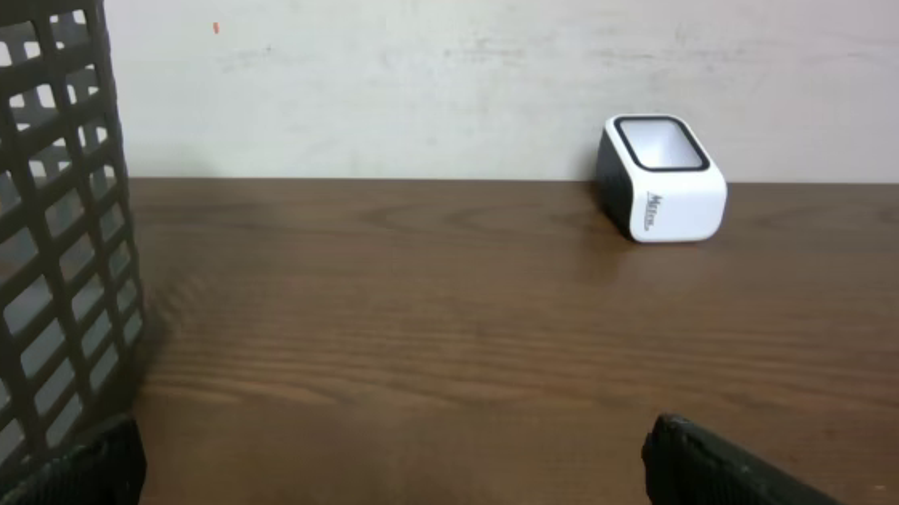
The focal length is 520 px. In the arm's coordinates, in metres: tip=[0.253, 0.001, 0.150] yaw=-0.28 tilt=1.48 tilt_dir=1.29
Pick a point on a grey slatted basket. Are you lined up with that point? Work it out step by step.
Grey slatted basket: at (10, 308)
Going straight down, the gripper lands: below the picture
Offset right in the picture: about -0.143 m
Offset up in the picture: about 0.092 m
Picture right, in the arm's axes = (cos(yaw), sin(yaw)) = (cos(-0.28), sin(-0.28)) = (0.961, -0.276)
Picture up, in the arm's axes = (-sin(yaw), cos(yaw)) = (0.276, 0.961)
Move = offset right * picture right + offset up * picture up = -0.143 * (0.961, -0.276) + 0.092 * (0.276, 0.961) = (-0.112, 0.128) m
Goal = tip + move = (0.253, 0.001) + (-0.112, 0.128) = (0.141, 0.129) m
Distance to move = sqrt((-0.112)^2 + 0.128^2) = 0.170 m
Lined up (within 0.02 m)? 0.170 >= 0.02, so no
